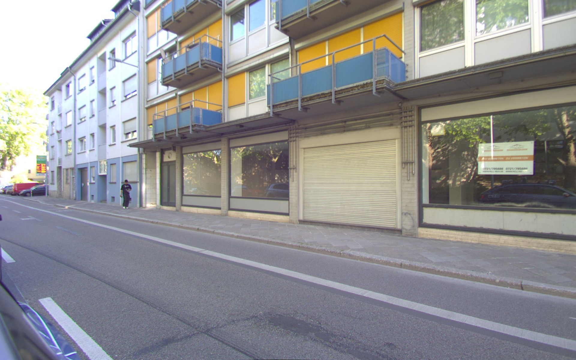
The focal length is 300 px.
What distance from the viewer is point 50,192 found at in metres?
36.2

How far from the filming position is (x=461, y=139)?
1168 centimetres

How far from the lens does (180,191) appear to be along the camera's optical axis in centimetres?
1577

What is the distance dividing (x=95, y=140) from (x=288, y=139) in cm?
2121

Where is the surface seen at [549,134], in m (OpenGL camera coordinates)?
(8.66, 1.41, -9.74)

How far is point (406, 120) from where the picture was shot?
7.97m

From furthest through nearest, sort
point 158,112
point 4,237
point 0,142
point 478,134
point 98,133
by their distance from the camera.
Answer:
point 0,142 → point 98,133 → point 158,112 → point 478,134 → point 4,237

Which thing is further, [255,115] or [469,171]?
[469,171]

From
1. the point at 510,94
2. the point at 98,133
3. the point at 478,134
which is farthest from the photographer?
the point at 98,133

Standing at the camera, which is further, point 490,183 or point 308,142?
point 490,183

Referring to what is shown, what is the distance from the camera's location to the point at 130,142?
20.0 metres

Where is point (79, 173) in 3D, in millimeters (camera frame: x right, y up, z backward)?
(-19642, 481, -28758)

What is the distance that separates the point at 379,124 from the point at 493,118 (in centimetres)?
267

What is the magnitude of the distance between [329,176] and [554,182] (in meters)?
15.0

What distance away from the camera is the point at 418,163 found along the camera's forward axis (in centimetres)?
777

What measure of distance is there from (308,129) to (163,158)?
10.5 meters

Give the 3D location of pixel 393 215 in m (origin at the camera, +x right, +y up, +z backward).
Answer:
(3.04, -0.98, -8.26)

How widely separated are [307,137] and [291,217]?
2.79 m

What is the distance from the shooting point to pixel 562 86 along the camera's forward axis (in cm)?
603

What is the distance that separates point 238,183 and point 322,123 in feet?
17.6

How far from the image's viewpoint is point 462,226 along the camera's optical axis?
7173mm

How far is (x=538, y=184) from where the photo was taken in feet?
55.4

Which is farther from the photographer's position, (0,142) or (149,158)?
(0,142)
